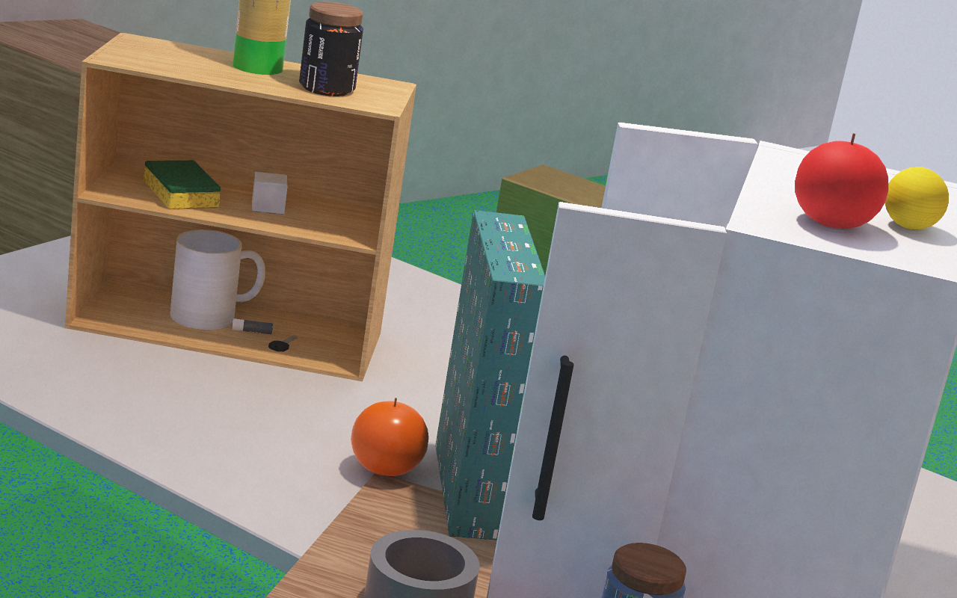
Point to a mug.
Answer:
[209,279]

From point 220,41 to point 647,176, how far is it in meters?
3.110

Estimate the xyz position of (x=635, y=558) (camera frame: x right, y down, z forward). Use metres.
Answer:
(0.137, 0.226, 1.438)

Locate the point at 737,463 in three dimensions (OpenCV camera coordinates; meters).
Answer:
(0.234, 0.148, 1.487)

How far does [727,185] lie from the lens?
170.8 cm

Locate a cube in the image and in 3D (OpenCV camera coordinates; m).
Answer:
(269, 193), at (-0.252, -0.127, 1.983)

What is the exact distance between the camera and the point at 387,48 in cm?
503.1

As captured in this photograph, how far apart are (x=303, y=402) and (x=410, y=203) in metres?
3.439

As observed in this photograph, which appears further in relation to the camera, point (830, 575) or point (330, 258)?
point (330, 258)

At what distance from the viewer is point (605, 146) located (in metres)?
5.886

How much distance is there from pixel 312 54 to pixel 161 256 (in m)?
0.394

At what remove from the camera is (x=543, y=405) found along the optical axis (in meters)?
1.476

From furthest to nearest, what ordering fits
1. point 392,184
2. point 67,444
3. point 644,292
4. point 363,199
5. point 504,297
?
point 363,199
point 392,184
point 67,444
point 504,297
point 644,292

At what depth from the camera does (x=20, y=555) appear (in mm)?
3130

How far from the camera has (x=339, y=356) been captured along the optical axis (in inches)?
80.38

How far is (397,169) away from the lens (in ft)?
6.423

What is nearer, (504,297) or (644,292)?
(644,292)

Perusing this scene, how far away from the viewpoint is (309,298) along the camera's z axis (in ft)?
6.982

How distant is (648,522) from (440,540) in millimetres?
205
